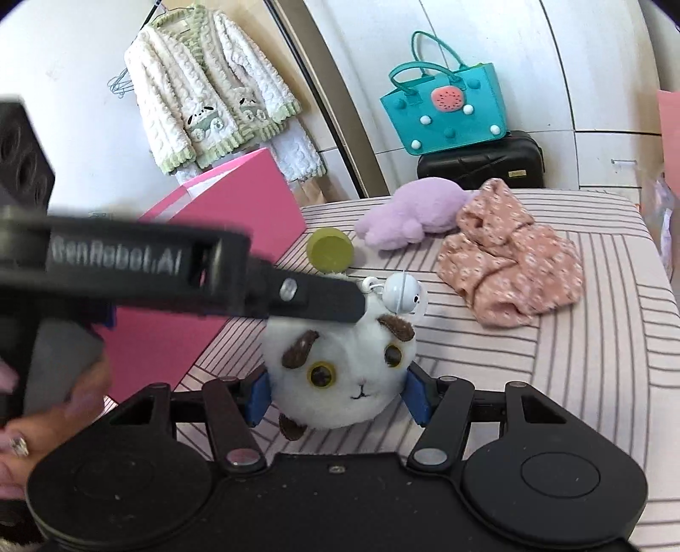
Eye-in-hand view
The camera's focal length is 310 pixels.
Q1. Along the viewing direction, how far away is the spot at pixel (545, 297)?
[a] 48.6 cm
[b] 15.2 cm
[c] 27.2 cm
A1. b

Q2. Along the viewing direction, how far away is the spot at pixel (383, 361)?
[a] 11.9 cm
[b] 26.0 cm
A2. a

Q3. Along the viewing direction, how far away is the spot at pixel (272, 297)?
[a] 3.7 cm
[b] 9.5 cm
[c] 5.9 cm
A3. b

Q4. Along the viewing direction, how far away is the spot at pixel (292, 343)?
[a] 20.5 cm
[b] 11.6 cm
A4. b

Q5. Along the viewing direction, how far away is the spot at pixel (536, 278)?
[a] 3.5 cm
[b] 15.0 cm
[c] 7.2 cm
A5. b

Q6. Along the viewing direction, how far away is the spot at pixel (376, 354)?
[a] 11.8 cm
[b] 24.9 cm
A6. a

